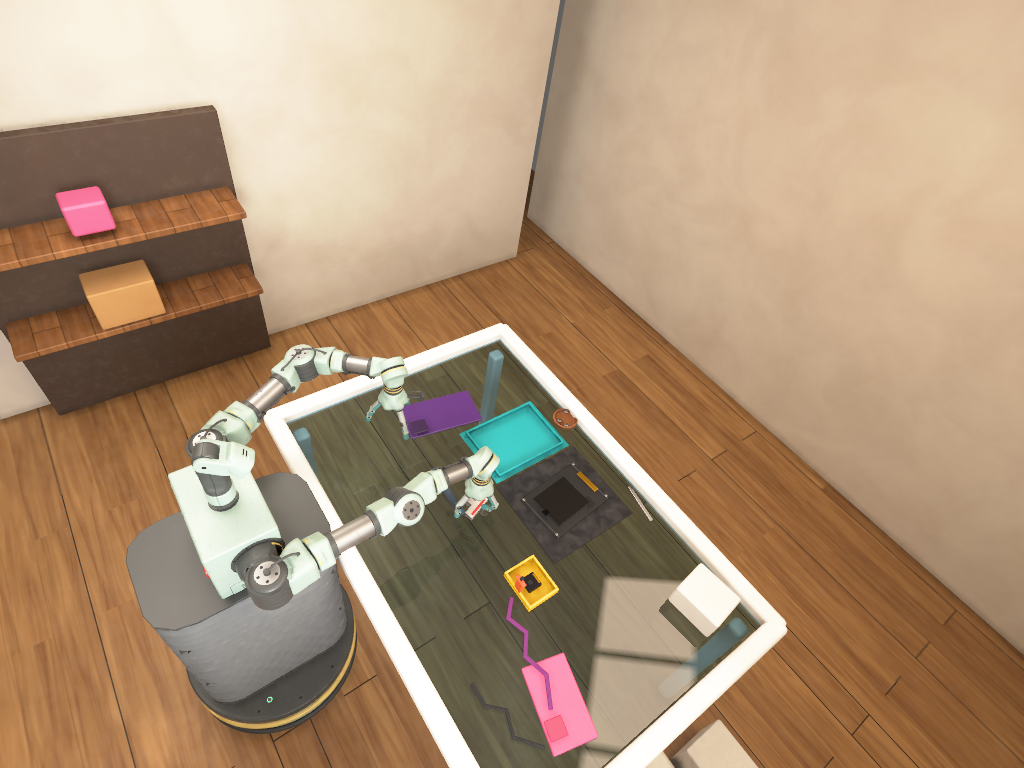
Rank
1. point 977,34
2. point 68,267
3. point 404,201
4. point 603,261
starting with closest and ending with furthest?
1. point 977,34
2. point 68,267
3. point 404,201
4. point 603,261

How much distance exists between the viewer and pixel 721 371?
3.47 m

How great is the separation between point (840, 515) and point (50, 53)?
12.554 feet

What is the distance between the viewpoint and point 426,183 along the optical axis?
324.4 cm

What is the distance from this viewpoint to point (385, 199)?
10.356ft

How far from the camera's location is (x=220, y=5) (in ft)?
7.09

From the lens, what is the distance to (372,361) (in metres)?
1.76

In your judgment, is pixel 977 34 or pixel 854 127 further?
pixel 854 127

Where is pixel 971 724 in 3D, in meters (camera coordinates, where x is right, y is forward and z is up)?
(1.873, 2.404, -1.388)

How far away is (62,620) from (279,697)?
38.53 inches

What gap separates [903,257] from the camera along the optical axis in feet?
8.04

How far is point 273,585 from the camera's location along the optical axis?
4.359 ft

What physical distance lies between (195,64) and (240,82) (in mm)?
171

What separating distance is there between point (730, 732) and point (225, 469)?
2099 mm

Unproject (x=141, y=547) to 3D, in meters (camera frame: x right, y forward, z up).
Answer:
(-0.952, 1.515, -0.420)

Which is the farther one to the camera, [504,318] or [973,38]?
[504,318]

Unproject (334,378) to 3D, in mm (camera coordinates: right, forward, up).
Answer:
(-952, 3164, 30)

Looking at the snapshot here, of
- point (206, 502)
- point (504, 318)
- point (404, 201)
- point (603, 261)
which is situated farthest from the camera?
point (603, 261)

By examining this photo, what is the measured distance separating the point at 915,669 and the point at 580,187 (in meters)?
3.13

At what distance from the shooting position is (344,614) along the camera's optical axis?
2.02m

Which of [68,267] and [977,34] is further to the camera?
[68,267]

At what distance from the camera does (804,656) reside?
8.197ft

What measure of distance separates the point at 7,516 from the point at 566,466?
231.7 centimetres
